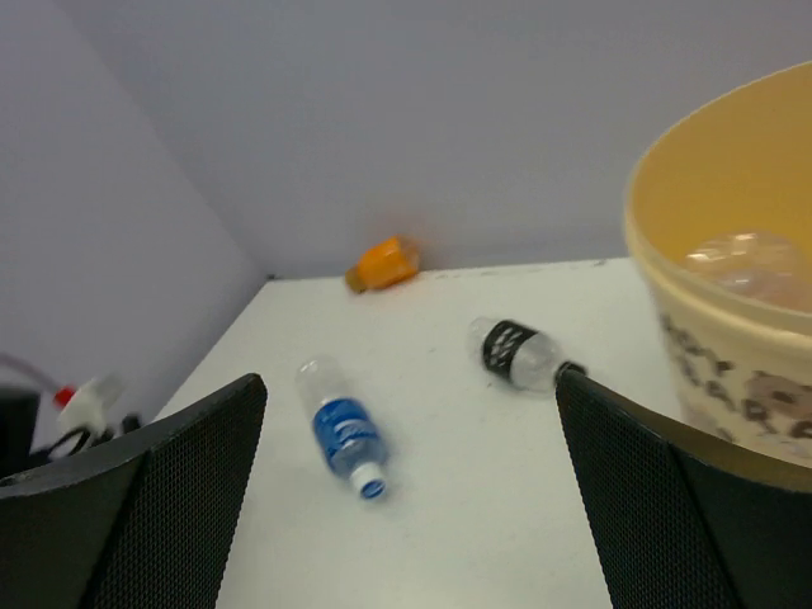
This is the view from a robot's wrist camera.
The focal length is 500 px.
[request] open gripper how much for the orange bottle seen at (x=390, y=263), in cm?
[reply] Maybe 6.2 centimeters.
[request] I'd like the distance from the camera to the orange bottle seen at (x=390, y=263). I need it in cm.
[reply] 75.6 centimeters, roughly.
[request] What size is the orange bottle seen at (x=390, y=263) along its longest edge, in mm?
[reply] 122 millimeters end to end.
